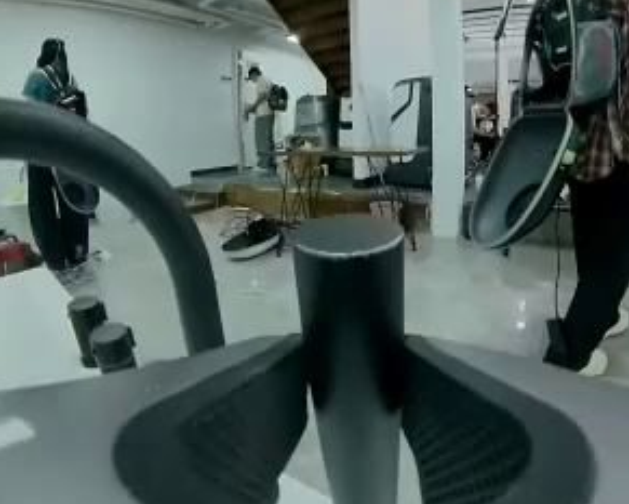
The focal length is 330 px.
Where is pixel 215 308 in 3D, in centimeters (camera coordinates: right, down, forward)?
(-5.8, 3.4, 19.7)

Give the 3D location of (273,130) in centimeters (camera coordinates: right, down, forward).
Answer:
(-69.7, -190.6, 500.8)

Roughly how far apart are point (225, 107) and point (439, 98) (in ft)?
12.675

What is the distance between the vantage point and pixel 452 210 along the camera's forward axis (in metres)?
2.390

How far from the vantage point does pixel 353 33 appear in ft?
8.388

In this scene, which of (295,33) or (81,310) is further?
(295,33)

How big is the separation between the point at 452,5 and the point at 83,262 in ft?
11.363

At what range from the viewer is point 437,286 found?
1774 mm

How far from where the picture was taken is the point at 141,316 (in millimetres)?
1689

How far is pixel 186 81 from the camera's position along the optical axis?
4.309 meters

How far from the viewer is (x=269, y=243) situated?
238.3 cm

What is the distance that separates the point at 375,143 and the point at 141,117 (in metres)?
3.200

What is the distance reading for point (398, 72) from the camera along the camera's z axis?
3.126m

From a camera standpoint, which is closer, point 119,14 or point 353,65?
point 353,65

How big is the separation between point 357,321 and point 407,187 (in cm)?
311.0

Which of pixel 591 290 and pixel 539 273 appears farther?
pixel 539 273

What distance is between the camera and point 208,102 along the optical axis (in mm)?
4702

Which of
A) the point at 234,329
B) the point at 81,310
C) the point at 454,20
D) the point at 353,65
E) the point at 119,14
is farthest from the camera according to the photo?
the point at 119,14

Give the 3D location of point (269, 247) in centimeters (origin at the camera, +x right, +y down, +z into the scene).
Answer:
(-32.8, -2.8, 240.6)

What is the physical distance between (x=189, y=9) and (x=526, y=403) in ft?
16.393

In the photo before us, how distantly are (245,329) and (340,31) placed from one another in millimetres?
3918

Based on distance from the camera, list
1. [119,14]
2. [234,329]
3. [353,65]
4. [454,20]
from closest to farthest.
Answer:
1. [234,329]
2. [454,20]
3. [353,65]
4. [119,14]

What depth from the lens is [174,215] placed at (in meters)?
0.165
